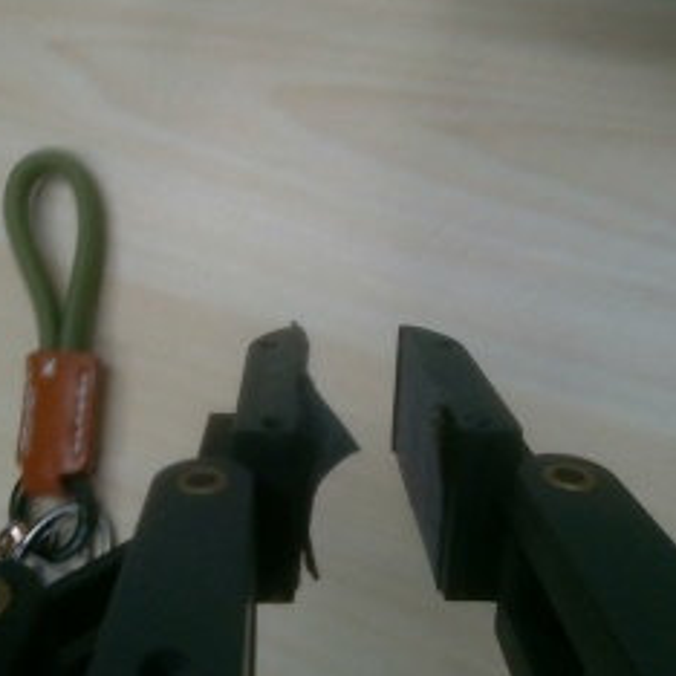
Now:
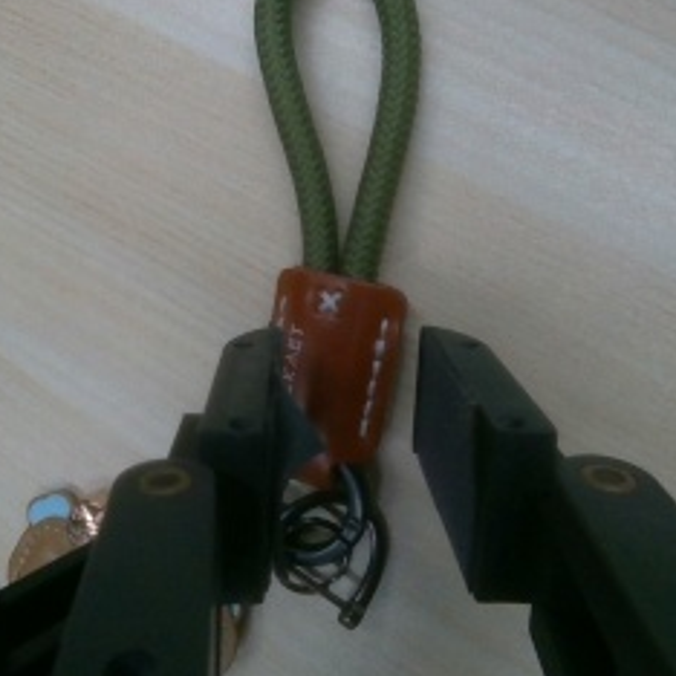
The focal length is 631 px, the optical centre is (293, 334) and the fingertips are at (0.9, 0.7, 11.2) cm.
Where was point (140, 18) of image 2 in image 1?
out of view
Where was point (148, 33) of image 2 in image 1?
out of view
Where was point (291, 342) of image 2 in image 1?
[30, 397]
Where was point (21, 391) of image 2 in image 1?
out of view
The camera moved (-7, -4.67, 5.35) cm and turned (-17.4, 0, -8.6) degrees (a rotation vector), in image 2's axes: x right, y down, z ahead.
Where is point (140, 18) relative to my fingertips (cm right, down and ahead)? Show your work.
Same point in image 1: out of view, so can't triangulate
Depth by eye ≈ 12.8 cm
Right of the camera = (x - centre x) × depth / focal length = (140 - 293) × 12.8 / 631 = -3.1 cm
Down from the camera = (y - centre y) × depth / focal length = (18 - 334) × 12.8 / 631 = -6.4 cm
Offset = (right, down, depth) - fingertips = (-3.1, -6.4, 12.8) - (0.9, 0.7, 11.2) = (-4.0, -7.1, 1.6) cm
Between the fingers? no
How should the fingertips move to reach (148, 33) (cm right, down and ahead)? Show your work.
Same point in image 1: out of view, so can't triangulate
Depth by eye ≈ 12.7 cm
Right of the camera = (x - centre x) × depth / focal length = (148 - 293) × 12.7 / 631 = -2.9 cm
Down from the camera = (y - centre y) × depth / focal length = (33 - 334) × 12.7 / 631 = -6.1 cm
Offset = (right, down, depth) - fingertips = (-2.9, -6.1, 12.7) - (0.9, 0.7, 11.2) = (-3.8, -6.8, 1.5) cm
Between the fingers? no
